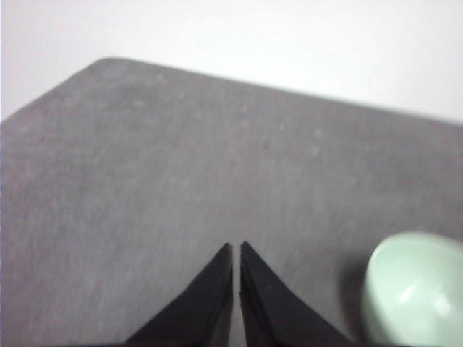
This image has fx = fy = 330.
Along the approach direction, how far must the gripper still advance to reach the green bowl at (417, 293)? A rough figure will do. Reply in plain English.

Only counting the approach direction, the green bowl at (417, 293) is forward of the fingertip plane by 134 millimeters.

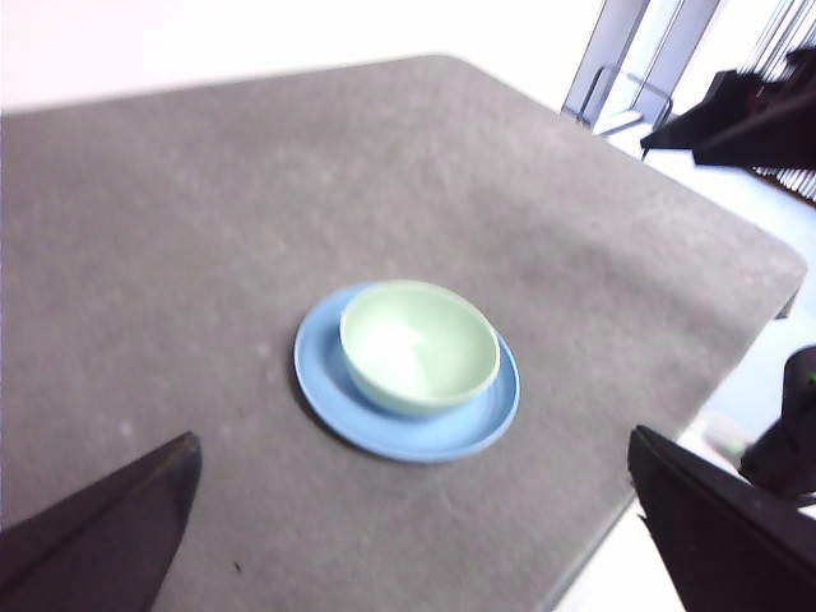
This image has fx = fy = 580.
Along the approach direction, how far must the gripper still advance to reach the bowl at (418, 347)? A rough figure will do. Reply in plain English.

Only counting the approach direction, the bowl at (418, 347) is forward of the fingertip plane by 390 millimeters.

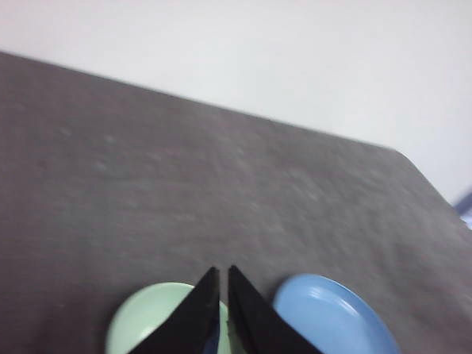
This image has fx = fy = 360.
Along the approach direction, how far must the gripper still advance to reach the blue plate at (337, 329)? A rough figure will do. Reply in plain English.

Only counting the approach direction, the blue plate at (337, 329) is forward of the fingertip plane by 303 millimeters.

